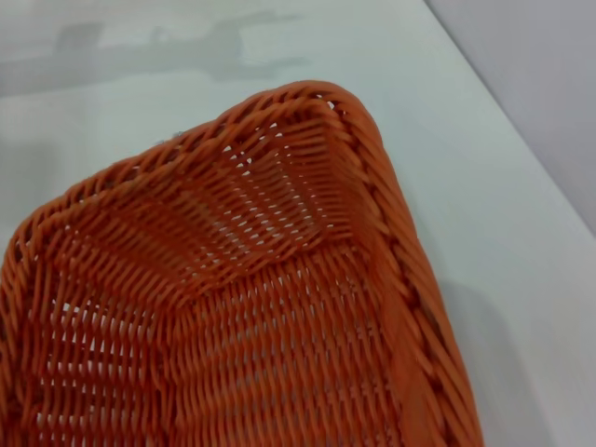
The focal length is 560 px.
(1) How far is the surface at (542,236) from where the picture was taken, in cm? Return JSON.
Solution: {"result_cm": 38.0}
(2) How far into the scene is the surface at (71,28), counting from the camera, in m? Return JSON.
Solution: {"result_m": 0.616}
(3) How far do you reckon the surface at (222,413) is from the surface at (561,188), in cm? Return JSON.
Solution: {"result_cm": 27.4}
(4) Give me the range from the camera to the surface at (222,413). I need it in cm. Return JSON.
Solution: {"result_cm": 32.3}
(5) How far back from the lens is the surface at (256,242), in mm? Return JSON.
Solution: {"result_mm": 368}
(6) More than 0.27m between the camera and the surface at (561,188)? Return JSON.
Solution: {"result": true}
